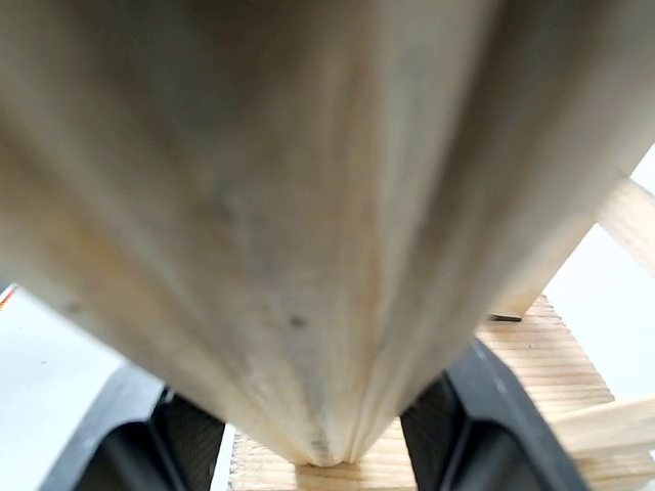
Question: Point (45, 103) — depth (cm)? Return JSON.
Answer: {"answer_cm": 3.4}

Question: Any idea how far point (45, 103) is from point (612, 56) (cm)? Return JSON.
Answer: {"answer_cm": 6.3}

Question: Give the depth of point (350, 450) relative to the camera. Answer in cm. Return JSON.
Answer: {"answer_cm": 8.8}

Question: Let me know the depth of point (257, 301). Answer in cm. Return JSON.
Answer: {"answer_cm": 4.8}

